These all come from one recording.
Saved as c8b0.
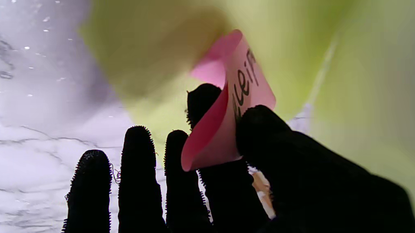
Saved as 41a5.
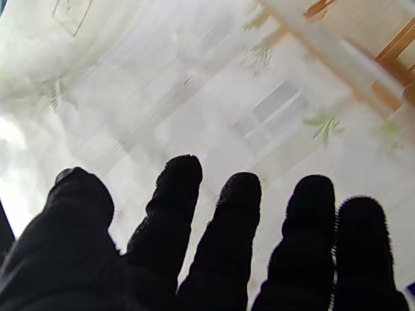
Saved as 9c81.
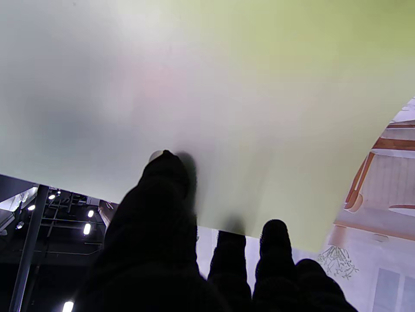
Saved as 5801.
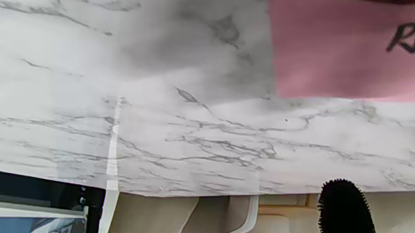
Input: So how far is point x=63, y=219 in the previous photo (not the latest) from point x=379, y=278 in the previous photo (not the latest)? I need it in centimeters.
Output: around 559.0 cm
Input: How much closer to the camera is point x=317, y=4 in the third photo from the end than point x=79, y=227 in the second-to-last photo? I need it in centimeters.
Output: 425.1 cm
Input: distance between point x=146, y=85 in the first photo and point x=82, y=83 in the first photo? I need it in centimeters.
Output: around 4.4 cm
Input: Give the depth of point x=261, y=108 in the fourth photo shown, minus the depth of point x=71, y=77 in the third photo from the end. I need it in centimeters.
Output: -72.5 cm
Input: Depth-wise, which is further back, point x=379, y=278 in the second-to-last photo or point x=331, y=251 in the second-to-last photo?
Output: point x=331, y=251 in the second-to-last photo
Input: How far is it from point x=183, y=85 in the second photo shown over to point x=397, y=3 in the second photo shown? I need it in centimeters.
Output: around 44.3 cm
